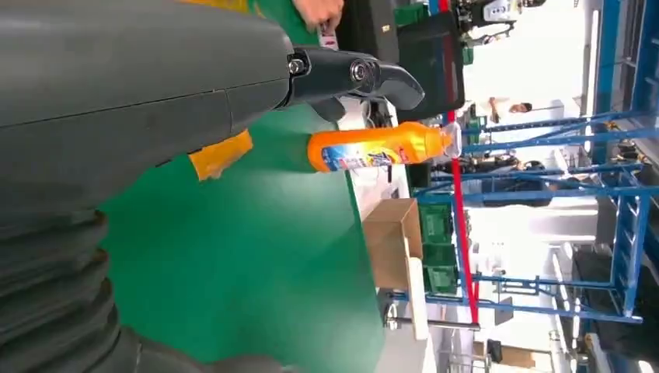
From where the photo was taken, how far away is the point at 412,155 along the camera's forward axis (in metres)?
0.59
